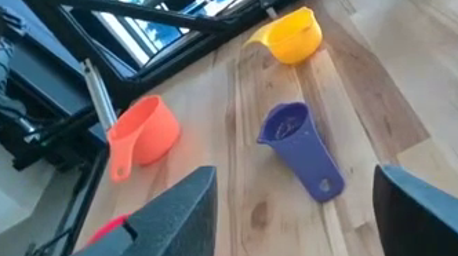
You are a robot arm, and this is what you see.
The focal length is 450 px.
width of the orange cup @ (144,134)?
1: 5.9 centimeters 2: 9.4 centimeters
Answer: 2
What's the range from the camera to the yellow cup @ (291,36)?
1: 25.9 centimeters 2: 12.5 centimeters 3: 53.7 centimeters
Answer: 3
